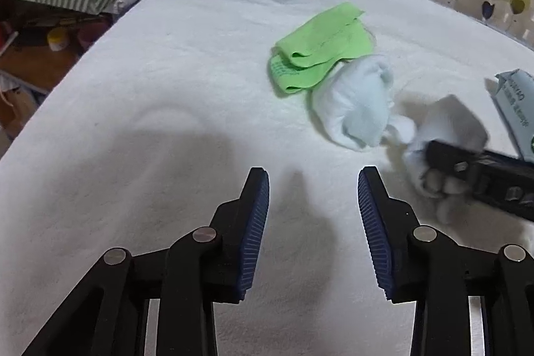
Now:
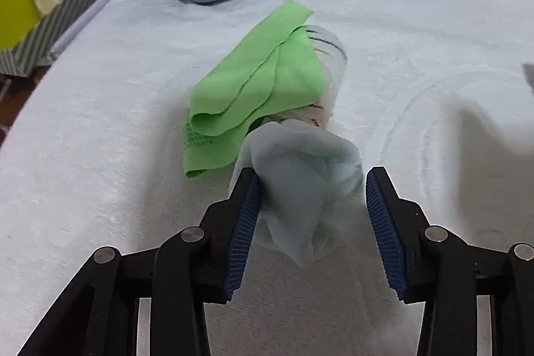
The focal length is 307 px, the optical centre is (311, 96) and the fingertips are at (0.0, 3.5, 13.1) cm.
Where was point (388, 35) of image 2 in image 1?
[394, 41]
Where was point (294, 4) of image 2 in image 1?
[350, 4]
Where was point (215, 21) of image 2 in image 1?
[276, 7]
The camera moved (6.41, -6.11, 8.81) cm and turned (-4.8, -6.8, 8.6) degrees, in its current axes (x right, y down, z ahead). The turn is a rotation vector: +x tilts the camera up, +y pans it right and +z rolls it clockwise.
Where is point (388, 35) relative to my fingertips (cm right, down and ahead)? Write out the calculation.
In image 1: (394, 41)
Lens distortion: small
Corrected for the turn = (394, 41) rotated by (4.8, 6.8, -8.6) degrees = (425, -4)
Shift in y = -4 - 35 = -39 px
Pixels from centre = -4 - 96 = -100 px
Depth = (focal length · move down - pixels from centre · move ahead) / shift = (307 · (-6.11) - (-100) · 8.81) / (-39) = (-1875.77 - (-881)) / (-39) = -994.77 / (-39) = 25.5 cm
Right of the camera ≈ 6.7 cm
Down from the camera ≈ -5.3 cm
Offset = (right, down, depth) - fingertips = (6.7, -5.3, 25.5) - (0.0, 3.5, 13.1) = (6.7, -8.8, 12.4) cm
Would closing now pinch that exact spot? no
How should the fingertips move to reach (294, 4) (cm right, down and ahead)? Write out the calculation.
In image 1: (350, 4)
Lens distortion: small
Corrected for the turn = (350, 4) rotated by (4.8, 6.8, -8.6) degrees = (372, -35)
Shift in x = 372 - 294 = 78 px
Pixels from centre = 372 - 311 = 61 px
Depth = (focal length · move right - pixels from centre · move ahead) / shift = (307 · 6.41 - 61 · 8.81) / 78 = (1967.87 - 537.41) / 78 = 1430.46 / 78 = 18.3 cm
Right of the camera ≈ -1.0 cm
Down from the camera ≈ -5.7 cm
Offset = (right, down, depth) - fingertips = (-1.0, -5.7, 18.3) - (0.0, 3.5, 13.1) = (-1.0, -9.2, 5.2) cm
Would closing now pinch that exact spot? no
